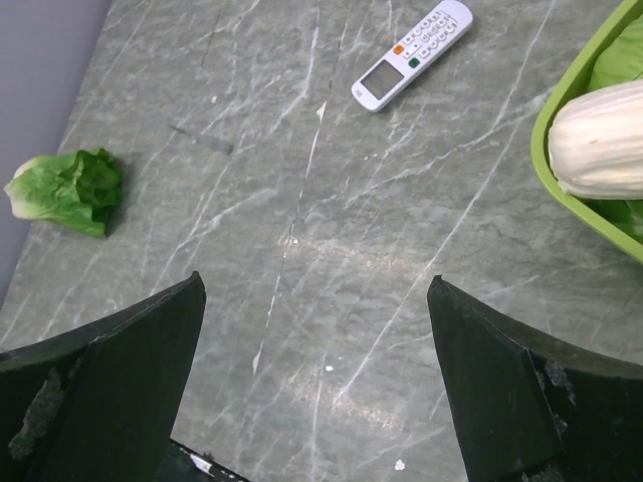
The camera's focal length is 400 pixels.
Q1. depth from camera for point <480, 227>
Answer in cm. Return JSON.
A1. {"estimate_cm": 37.2}

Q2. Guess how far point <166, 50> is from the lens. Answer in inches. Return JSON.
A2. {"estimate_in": 24.6}

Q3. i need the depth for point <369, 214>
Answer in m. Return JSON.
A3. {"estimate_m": 0.421}

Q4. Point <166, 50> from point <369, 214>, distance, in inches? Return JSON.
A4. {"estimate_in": 17.9}

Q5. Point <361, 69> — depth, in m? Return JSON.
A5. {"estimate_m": 0.467}

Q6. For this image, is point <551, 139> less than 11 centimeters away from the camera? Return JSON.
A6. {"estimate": false}

